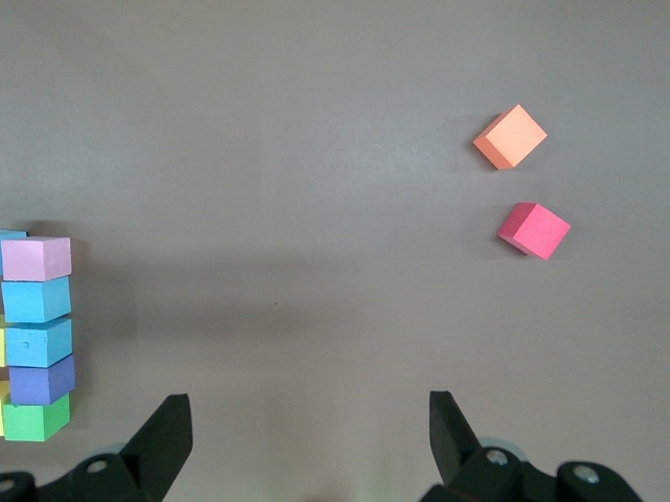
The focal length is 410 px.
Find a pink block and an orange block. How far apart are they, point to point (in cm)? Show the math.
Pink block: at (531, 229), depth ~ 57.2 cm
Orange block: at (513, 136), depth ~ 55.2 cm
Gap across the image ~ 13.1 cm
Depth gap = 57.2 - 55.2 = 2.0 cm
Total distance = sqrt(gap across the image**2 + depth gap**2) = sqrt(13.1**2 + 2.0**2) = 13.3 cm
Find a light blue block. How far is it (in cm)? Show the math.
Location: (31, 302)
Edges: (35, 282), (38, 322)
Size in pixels = sqrt((38 - 35)**2 + (322 - 282)**2) = 40 px
True size ~ 6.0 cm
Distance = focal length * true size / size in pixels = 410 * 6.0 / 40 = 61.5 cm
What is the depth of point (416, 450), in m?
0.680
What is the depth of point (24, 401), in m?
0.614
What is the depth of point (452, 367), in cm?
65.8
